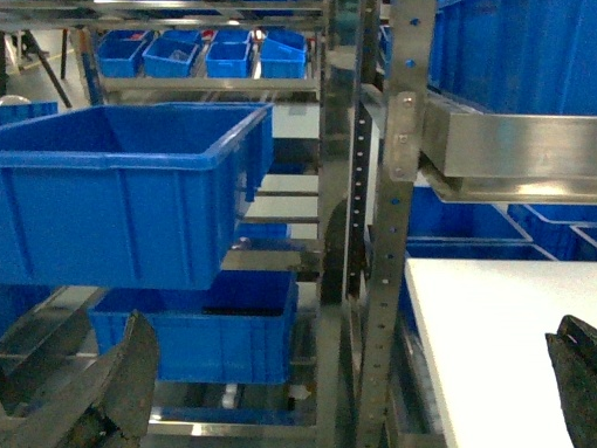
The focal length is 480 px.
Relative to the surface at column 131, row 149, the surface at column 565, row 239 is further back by 21 cm.
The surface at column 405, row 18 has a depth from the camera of 58 cm.
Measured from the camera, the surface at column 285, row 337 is 97 cm away.
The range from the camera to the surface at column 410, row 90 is 62 cm.
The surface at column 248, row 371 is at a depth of 100 cm.
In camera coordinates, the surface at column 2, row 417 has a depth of 94 cm.
